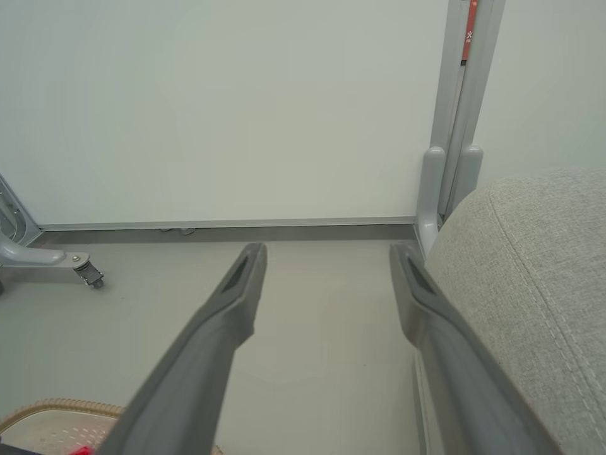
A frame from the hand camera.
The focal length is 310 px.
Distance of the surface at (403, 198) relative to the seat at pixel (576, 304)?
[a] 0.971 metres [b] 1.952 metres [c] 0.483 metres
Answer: c
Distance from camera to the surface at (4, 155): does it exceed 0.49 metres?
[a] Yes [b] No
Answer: a
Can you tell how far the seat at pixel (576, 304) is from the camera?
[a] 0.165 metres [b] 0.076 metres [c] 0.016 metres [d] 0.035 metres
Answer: a
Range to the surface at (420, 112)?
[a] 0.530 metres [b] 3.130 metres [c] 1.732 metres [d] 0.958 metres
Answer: a
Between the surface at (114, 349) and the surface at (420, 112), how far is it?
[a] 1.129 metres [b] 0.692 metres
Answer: b
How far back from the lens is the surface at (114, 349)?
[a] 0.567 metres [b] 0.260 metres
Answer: a
